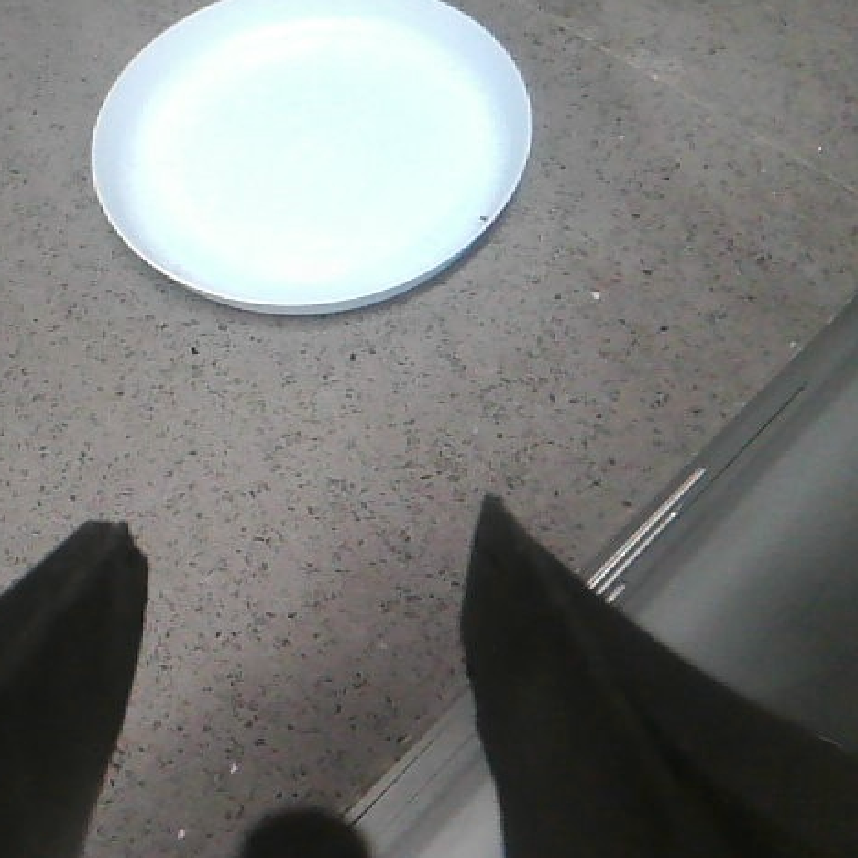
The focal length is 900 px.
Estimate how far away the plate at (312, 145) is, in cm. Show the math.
Real span: about 18.2 cm
Opposite edges: (90, 149), (530, 149)
Apparent span = 530 - 90 = 440 px
Depth = focal length * real span / apparent span = 900 * 18.2 / 440 = 37.2 cm
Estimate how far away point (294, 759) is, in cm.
27.1
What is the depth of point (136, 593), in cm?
12.0
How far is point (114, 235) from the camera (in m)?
0.382
